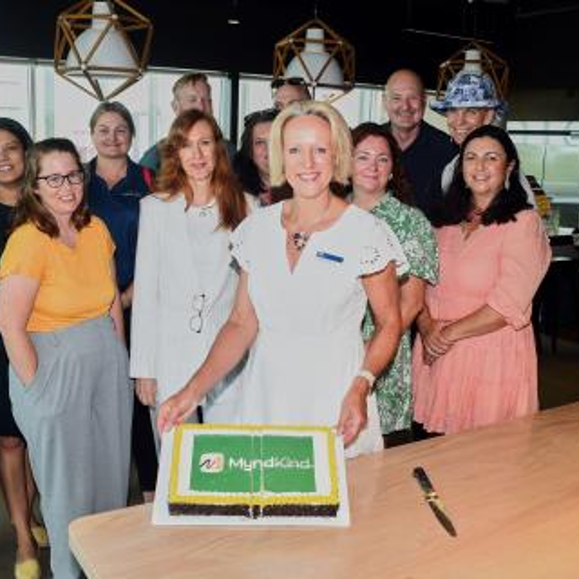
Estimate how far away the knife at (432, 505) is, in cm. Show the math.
Edges: (416, 466), (452, 537)
Real size across the line of sight: about 15.5 cm
Size in pixels = sqrt((452 - 416)^2 + (537 - 466)^2) = 80 px
Focal length: about 760 px
Distance = focal length * real size / size in pixels = 760 * 15.5 / 80 = 147.2 cm
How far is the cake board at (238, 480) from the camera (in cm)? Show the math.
Edges: (157, 474), (347, 477)
Real size across the line of sight: about 34.4 cm
Size in pixels = sqrt((347 - 157)^2 + (477 - 474)^2) = 190 px
Distance = focal length * real size / size in pixels = 760 * 34.4 / 190 = 137.6 cm
